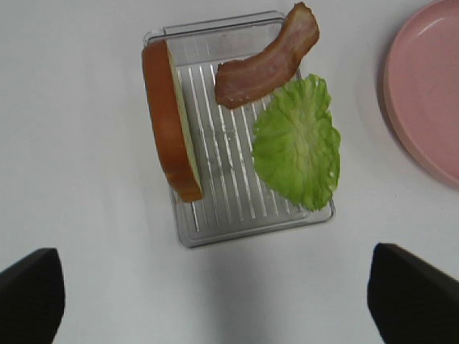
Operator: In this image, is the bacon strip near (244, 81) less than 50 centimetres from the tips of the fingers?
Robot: yes
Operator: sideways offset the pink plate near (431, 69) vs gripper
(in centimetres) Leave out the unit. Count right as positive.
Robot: +22.5
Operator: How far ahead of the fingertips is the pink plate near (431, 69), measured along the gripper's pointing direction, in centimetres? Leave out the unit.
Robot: 31.8
